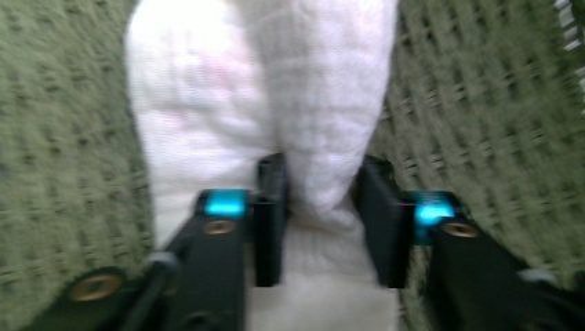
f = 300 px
Estimate the camera's range to the cloth near (324, 138). In cm, please. Round it. Write numbers in words. eight centimetres
is point (286, 44) further away than 20 centimetres from cam nope
between point (153, 116) and point (453, 156) which is further from camera point (453, 156)
Estimate, in the real 3D scene, the distance from point (346, 299) to the cloth near (324, 138). In cm, please. Round it. Write numbers in words. five centimetres
